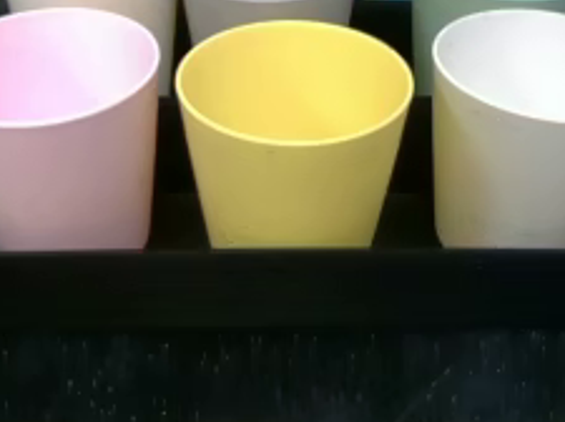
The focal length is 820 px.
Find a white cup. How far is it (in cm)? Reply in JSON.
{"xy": [543, 121], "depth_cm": 24.3}
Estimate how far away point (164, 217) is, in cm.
33.5
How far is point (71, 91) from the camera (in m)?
0.30
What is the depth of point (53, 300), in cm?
27.2
